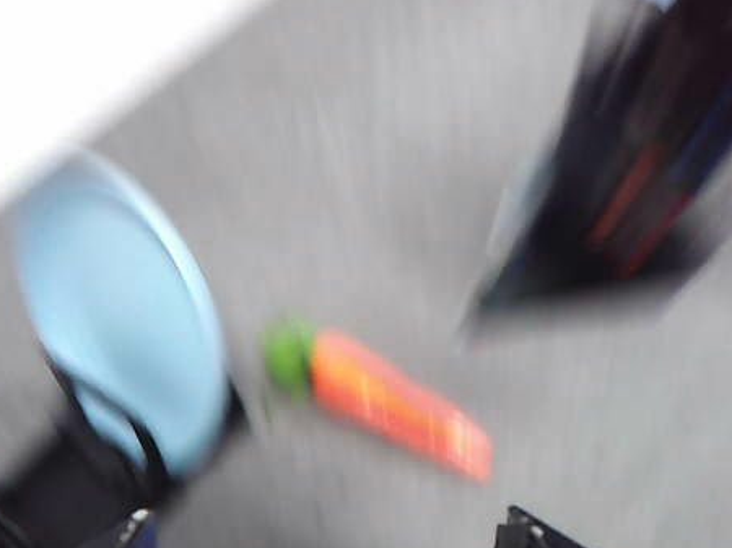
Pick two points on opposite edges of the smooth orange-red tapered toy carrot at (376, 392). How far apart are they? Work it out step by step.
Actual size ~ 18.1 cm
Opposite edges: (267, 336), (491, 452)
Size in pixels = sqrt((491 - 267)**2 + (452 - 336)**2) = 252 px
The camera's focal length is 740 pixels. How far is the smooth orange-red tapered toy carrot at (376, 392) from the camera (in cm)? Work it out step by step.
Depth = focal length * actual size / size in pixels = 740 * 18.1 / 252 = 53.2 cm
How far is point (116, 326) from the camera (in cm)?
51.5
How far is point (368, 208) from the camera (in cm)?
64.5
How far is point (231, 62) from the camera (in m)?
0.803
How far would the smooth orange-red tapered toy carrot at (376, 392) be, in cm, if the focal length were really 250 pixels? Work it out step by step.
Depth = focal length * actual size / size in pixels = 250 * 18.1 / 252 = 18.0 cm
